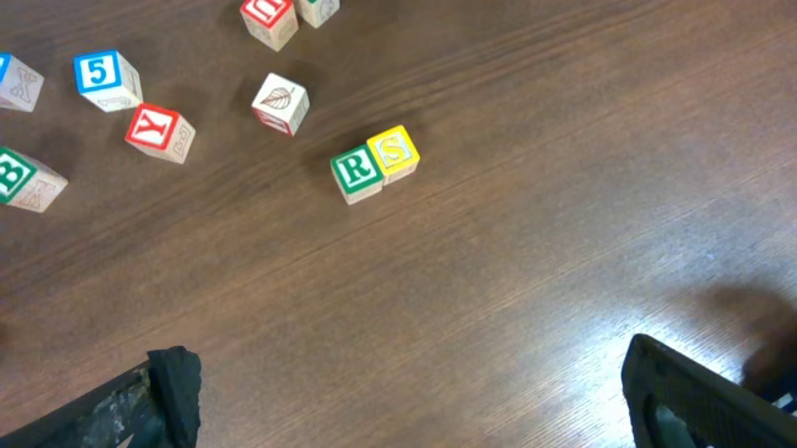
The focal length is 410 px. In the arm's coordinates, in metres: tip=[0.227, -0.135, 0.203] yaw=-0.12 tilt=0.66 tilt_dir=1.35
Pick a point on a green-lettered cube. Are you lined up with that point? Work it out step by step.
Green-lettered cube: pixel (355, 168)
Spot straight below the gripper: (375, 326)
Offset right in the picture ≈ -0.018 m
Offset up in the picture ≈ 0.113 m
Picture right, in the arm's axes = (cos(yaw), sin(yaw)) = (cos(-0.12), sin(-0.12)) = (0.993, -0.120)
Picture up, in the arm's axes = (-sin(yaw), cos(yaw)) = (0.120, 0.993)
Move = offset right × picture right + offset up × picture up = -0.018 × (0.993, -0.120) + 0.113 × (0.120, 0.993) = (-0.004, 0.114) m
New position = tip + move = (0.227, -0.135) + (-0.004, 0.114) = (0.223, -0.021) m
Distance to move = √((-0.004)² + 0.114²) = 0.114 m
Lined up (within 0.02 m)? 0.114 ≥ 0.02, so no
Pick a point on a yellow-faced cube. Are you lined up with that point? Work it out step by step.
Yellow-faced cube: pixel (394, 151)
Spot straight below the gripper: (375, 326)
Offset right in the picture ≈ 0.011 m
Offset up in the picture ≈ 0.127 m
Picture right, in the arm's axes = (cos(yaw), sin(yaw)) = (cos(-0.12), sin(-0.12)) = (0.993, -0.120)
Picture up, in the arm's axes = (-sin(yaw), cos(yaw)) = (0.120, 0.993)
Move = offset right × picture right + offset up × picture up = 0.011 × (0.993, -0.120) + 0.127 × (0.120, 0.993) = (0.026, 0.125) m
New position = tip + move = (0.227, -0.135) + (0.026, 0.125) = (0.253, -0.010) m
Distance to move = √(0.026² + 0.125²) = 0.128 m
Lined up (within 0.02 m)? 0.128 ≥ 0.02, so no
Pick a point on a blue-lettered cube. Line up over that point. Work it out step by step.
Blue-lettered cube: pixel (106, 75)
Spot straight below the gripper: (375, 326)
Offset right in the picture ≈ -0.200 m
Offset up in the picture ≈ 0.176 m
Picture right, in the arm's axes = (cos(yaw), sin(yaw)) = (cos(-0.12), sin(-0.12)) = (0.993, -0.120)
Picture up, in the arm's axes = (-sin(yaw), cos(yaw)) = (0.120, 0.993)
Move = offset right × picture right + offset up × picture up = -0.200 × (0.993, -0.120) + 0.176 × (0.120, 0.993) = (-0.177, 0.199) m
New position = tip + move = (0.227, -0.135) + (-0.177, 0.199) = (0.050, 0.064) m
Distance to move = √((-0.177)² + 0.199²) = 0.266 m
Lined up to begin with (within 0.02 m)? 0.266 ≥ 0.02, so no
